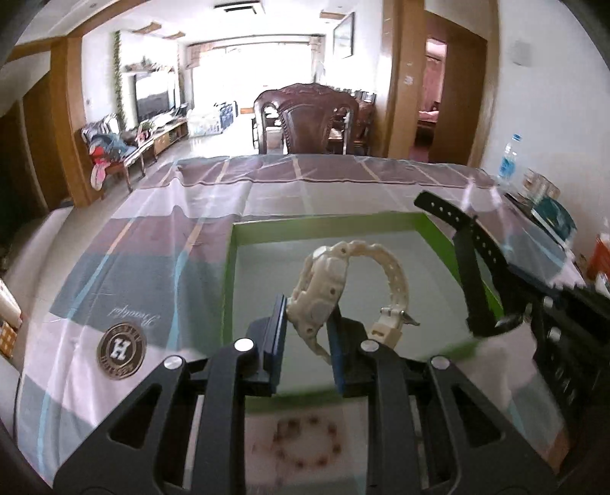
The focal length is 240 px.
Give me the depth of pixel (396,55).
Maybe 152.8 cm.
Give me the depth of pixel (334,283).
Maybe 9.8 cm.
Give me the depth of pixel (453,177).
Maybe 67.6 cm.
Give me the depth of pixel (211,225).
Maybe 40.8 cm.
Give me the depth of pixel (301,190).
Maybe 51.9 cm.
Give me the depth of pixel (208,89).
Maybe 434.7 cm.
